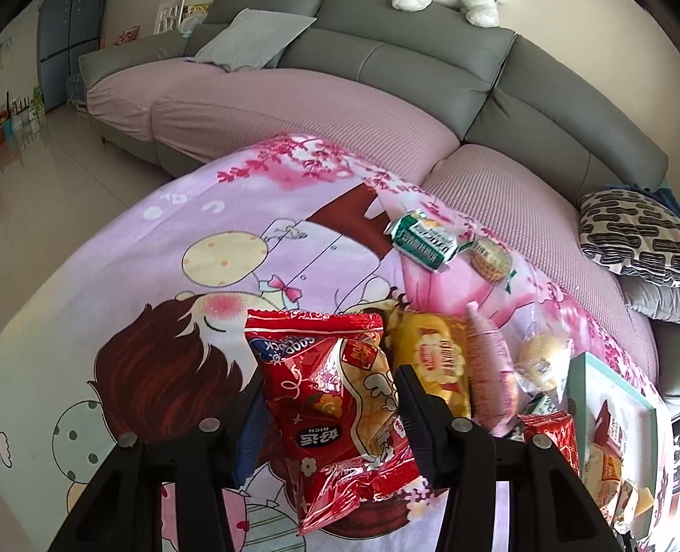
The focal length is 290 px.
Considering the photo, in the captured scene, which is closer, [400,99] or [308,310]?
[308,310]

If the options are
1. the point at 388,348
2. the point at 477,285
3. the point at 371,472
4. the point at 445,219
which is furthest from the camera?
the point at 445,219

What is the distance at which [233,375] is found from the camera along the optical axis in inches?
6.60

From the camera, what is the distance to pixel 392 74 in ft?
2.529

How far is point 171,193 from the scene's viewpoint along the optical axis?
24.7 centimetres

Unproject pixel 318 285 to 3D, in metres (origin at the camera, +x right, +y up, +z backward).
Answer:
(-0.016, -0.008, -0.223)

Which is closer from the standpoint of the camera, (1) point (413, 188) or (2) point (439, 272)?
(2) point (439, 272)

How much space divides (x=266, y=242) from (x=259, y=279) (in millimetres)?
40

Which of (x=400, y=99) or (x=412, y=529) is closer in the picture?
(x=412, y=529)

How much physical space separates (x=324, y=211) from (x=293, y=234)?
5.0 cm

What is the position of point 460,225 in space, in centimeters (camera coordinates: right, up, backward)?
(16.0, 6.9, -35.3)

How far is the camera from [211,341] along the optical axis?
0.573 ft

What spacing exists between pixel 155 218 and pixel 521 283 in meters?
0.418

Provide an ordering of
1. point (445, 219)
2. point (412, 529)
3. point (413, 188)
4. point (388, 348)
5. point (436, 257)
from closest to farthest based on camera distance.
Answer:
point (412, 529)
point (388, 348)
point (436, 257)
point (445, 219)
point (413, 188)

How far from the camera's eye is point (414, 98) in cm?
78.4

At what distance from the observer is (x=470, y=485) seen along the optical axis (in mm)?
48

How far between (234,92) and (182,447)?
74.7 centimetres

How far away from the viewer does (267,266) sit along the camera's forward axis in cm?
21.9

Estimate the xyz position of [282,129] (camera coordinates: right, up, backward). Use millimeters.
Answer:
(-106, 281, -485)

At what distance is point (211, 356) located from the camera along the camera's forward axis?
169mm

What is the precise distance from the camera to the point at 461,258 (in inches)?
11.99

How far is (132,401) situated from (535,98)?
1.191m

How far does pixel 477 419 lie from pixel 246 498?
0.536ft
